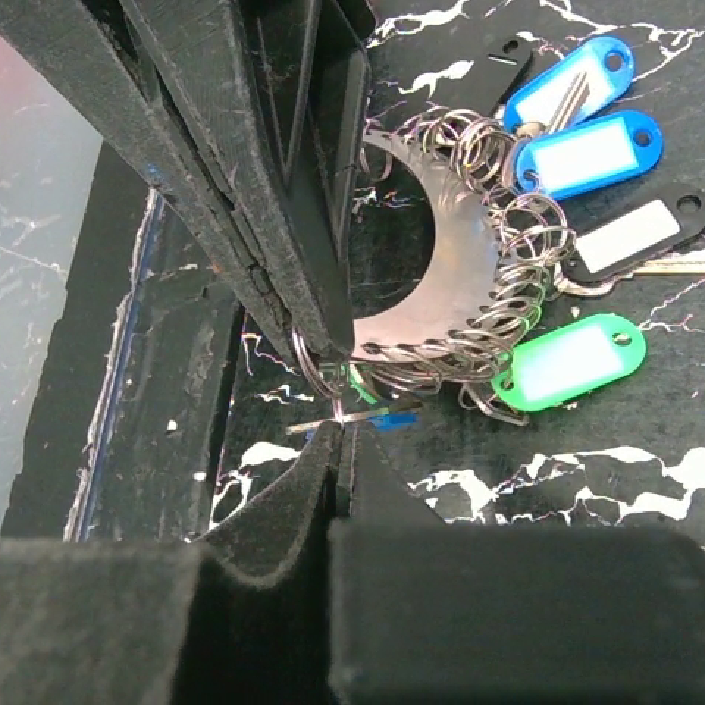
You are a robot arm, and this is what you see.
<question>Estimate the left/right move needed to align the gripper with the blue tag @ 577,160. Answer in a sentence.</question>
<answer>Relative to the jaws, the side-to-side position of the blue tag @ 577,160 is 7.5 centimetres right.</answer>
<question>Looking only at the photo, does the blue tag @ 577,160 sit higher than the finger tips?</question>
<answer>Yes.</answer>
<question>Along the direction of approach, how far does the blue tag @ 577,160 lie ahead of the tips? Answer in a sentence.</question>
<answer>The forward offset of the blue tag @ 577,160 from the gripper's fingertips along the approach axis is 10.0 centimetres.</answer>
